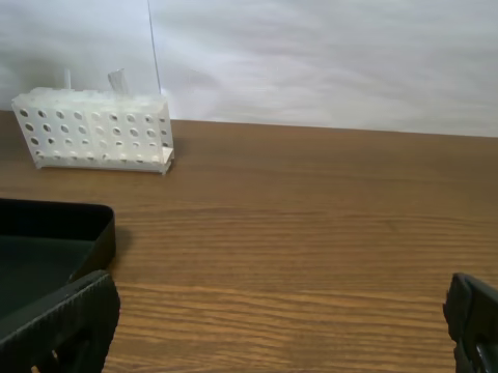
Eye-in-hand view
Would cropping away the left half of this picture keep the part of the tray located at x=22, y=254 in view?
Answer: No.
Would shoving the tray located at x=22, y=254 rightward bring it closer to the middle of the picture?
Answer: Yes.
